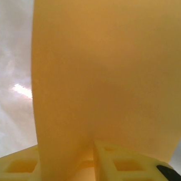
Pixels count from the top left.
[request] Is 10 cm more than the distance from the fingertips to the paper at <116, 68>? Yes or no?
[reply] yes
